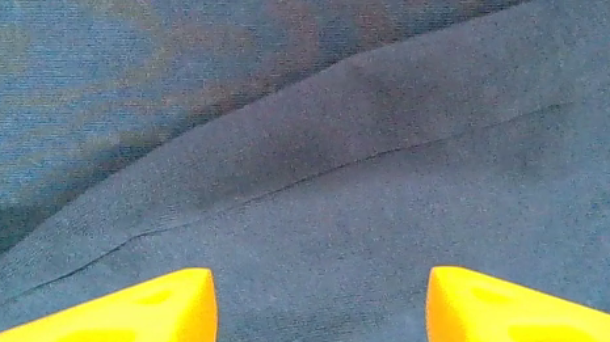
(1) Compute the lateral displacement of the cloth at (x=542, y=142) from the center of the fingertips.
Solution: Right 2.3 inches
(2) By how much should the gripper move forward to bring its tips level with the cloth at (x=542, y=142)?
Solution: 2.0 inches
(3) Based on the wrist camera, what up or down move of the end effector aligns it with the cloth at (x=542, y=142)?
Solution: Up 0.1 inches
